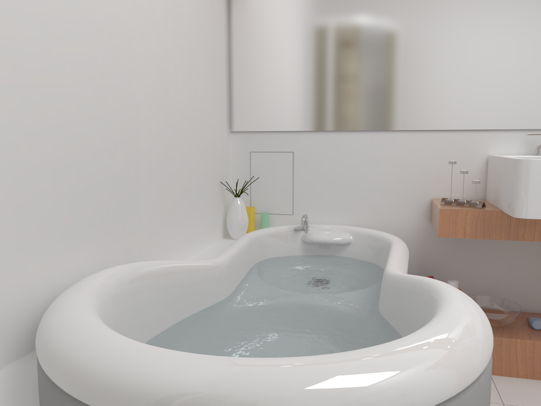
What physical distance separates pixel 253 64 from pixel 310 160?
58cm

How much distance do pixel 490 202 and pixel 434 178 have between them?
0.28 m

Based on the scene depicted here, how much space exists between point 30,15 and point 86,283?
2.10 ft

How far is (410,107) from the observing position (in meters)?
2.27

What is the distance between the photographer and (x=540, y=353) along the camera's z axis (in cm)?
194

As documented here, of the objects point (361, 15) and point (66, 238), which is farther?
point (361, 15)

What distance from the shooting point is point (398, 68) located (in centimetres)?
226

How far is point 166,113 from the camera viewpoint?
5.80ft

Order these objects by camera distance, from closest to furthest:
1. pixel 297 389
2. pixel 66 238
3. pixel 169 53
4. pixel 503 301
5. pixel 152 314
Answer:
pixel 297 389 < pixel 66 238 < pixel 152 314 < pixel 169 53 < pixel 503 301

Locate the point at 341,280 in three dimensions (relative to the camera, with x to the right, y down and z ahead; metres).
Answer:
(0.29, 0.31, 1.89)

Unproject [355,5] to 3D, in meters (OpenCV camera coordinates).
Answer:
(0.41, -0.96, 2.27)

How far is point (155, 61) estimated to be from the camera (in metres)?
1.68

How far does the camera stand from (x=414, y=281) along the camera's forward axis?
4.23 ft

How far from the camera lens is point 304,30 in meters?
2.34

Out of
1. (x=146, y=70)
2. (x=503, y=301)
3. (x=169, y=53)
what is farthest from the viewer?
(x=503, y=301)

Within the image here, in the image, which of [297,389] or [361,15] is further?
[361,15]

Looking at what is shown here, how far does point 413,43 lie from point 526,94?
1.85 ft

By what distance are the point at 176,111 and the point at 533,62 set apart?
5.28 ft

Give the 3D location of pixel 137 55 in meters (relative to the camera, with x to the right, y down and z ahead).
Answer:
(-0.44, -0.49, 1.56)

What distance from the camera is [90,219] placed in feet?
4.37

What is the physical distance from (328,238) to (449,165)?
684 millimetres

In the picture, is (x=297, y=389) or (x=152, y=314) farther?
(x=152, y=314)

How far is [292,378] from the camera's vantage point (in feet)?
2.23
